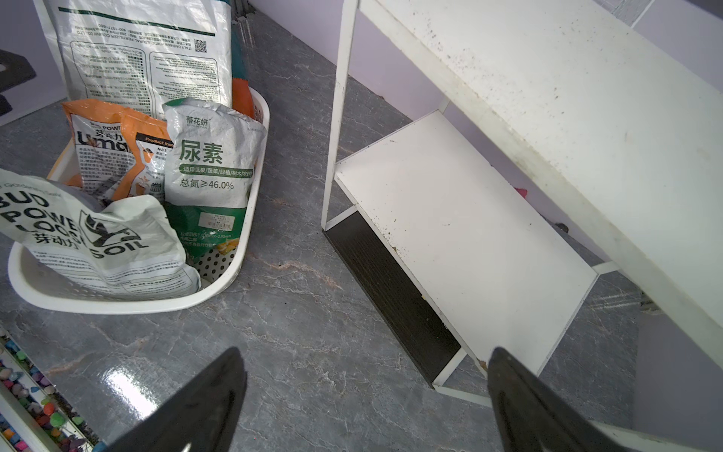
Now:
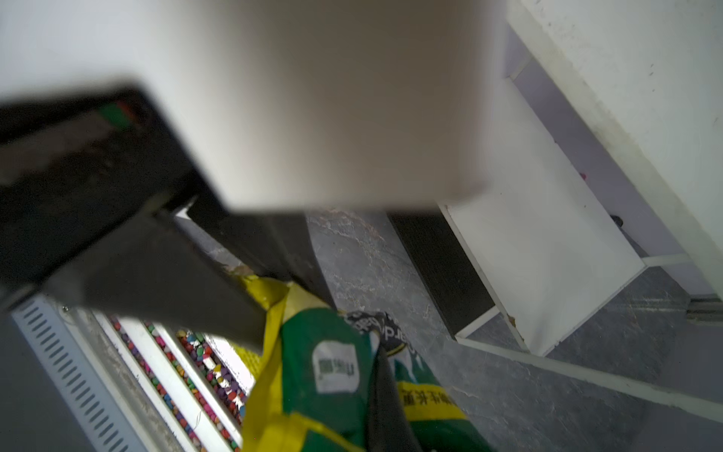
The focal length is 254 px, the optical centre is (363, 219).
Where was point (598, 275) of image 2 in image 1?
[560, 294]
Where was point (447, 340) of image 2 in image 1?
[426, 390]
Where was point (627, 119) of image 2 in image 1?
[546, 147]
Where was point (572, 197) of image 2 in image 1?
[519, 218]
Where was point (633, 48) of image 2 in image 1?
[536, 75]
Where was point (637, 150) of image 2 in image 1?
[564, 179]
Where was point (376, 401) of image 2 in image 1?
moved
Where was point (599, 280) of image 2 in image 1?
[562, 299]
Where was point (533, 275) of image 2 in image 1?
[497, 308]
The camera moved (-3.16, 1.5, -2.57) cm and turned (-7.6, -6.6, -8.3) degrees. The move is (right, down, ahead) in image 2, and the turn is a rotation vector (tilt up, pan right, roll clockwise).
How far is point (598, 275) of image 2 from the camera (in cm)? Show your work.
Same point in image 1: (560, 294)
Lens distortion: small
Without the rotation = (560, 294) rotated by (7.6, 6.6, 8.3) degrees = (590, 295)
Disparity in y = 295 - 275 = 20 px
Pixels from centre = 295 - 219 = 76 px
Depth = (focal length * move down - pixels from centre * move ahead) / disparity = (254 * 1.5 - 76 * (-2.57)) / 20 = (381 - (-195.32)) / 20 = 576.32 / 20 = 28.8 cm
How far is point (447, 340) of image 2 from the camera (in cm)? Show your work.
Same point in image 1: (426, 390)
Lens distortion: small, but non-square pixels can throw off triangulation
Estimated depth: about 42.3 cm
